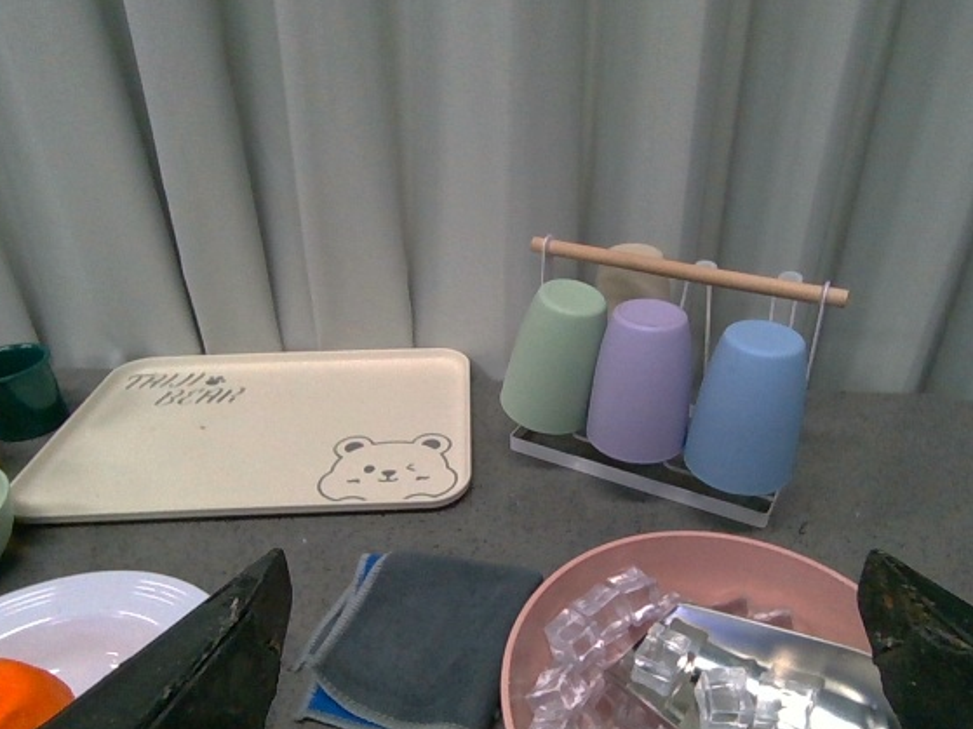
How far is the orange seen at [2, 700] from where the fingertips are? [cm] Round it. 36 cm
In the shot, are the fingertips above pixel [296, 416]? no
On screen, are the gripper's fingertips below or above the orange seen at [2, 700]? above
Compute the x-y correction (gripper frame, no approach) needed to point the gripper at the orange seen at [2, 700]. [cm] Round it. left 25 cm, down 22 cm
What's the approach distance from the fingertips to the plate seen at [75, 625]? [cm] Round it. 23 cm
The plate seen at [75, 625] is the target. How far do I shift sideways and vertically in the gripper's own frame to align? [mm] left 275 mm, down 259 mm
